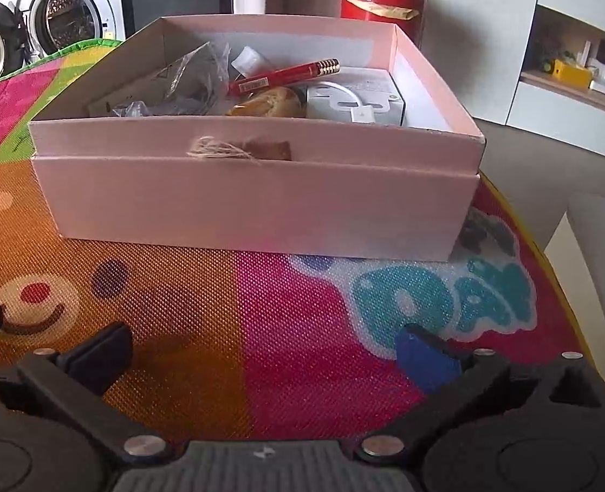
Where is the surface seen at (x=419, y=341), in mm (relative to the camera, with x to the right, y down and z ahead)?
(36, 29, 118)

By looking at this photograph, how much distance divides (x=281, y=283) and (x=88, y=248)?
10.0 cm

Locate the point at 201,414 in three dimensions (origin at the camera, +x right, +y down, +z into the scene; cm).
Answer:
(-3.4, 6.0, 13.0)

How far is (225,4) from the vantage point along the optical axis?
40.69 inches

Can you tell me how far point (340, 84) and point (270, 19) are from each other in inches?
3.17

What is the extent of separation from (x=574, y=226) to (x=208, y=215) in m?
0.480

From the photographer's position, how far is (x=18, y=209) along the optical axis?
201 mm

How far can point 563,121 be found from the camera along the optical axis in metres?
1.440

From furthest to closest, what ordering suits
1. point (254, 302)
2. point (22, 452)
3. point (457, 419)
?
point (254, 302) → point (457, 419) → point (22, 452)

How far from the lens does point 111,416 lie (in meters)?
0.062

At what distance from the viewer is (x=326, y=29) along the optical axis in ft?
0.950

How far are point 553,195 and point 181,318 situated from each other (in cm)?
144.2

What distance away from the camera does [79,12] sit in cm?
114.7

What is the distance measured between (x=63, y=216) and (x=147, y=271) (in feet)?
0.176

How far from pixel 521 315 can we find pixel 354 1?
43.24 inches

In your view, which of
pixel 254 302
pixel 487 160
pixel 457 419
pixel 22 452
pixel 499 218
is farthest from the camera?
pixel 487 160

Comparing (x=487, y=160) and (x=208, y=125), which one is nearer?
(x=208, y=125)

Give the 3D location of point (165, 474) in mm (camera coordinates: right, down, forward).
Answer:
(-19, 33, 49)

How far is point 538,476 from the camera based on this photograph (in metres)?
0.046

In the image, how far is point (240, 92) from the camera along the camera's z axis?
0.827 feet

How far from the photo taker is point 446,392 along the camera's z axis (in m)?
0.074

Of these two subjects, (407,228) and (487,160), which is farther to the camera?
(487,160)

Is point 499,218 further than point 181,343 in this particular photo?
Yes
